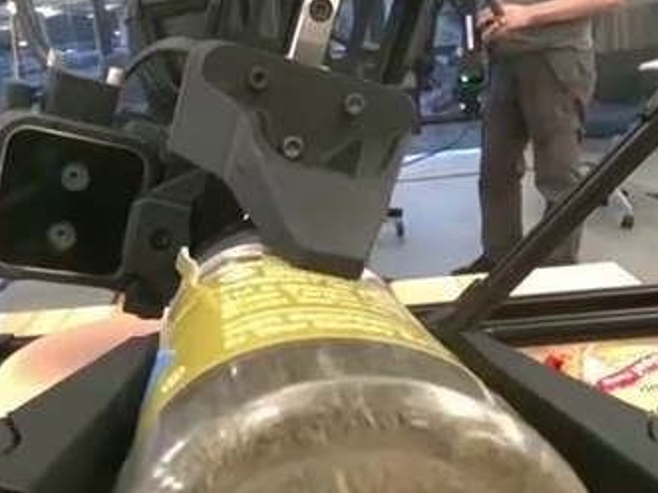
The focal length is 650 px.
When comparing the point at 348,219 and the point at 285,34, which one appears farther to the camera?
the point at 285,34

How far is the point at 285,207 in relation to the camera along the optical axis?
110 millimetres

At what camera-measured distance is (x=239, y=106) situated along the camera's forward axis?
0.14 metres

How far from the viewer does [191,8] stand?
23.0 cm

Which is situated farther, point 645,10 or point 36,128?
point 645,10

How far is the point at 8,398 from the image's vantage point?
0.47m

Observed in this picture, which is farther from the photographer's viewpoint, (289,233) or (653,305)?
(653,305)

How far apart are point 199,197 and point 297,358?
0.424ft

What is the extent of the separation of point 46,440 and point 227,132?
9.4 cm

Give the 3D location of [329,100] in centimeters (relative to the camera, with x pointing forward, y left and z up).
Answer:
(15.6, 0.1, 3.5)

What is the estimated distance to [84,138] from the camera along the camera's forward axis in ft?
0.59

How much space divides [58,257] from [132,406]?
117mm

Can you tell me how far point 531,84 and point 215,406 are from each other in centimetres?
226.3

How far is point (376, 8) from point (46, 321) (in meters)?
0.68

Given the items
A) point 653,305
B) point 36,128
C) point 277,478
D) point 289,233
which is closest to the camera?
point 277,478

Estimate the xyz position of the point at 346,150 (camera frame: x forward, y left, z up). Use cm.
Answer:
(15.3, -0.4, 2.3)

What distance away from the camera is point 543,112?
2.17 m

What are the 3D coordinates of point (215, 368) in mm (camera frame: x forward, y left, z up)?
(66, 12, -13)

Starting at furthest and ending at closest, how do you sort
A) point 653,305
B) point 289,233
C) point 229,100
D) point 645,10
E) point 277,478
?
point 645,10, point 653,305, point 229,100, point 289,233, point 277,478

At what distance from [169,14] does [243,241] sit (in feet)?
0.48

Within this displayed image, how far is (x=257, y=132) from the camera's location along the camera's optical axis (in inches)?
5.43

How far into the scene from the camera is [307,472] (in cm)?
5.5

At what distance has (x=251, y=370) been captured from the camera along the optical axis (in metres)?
0.06
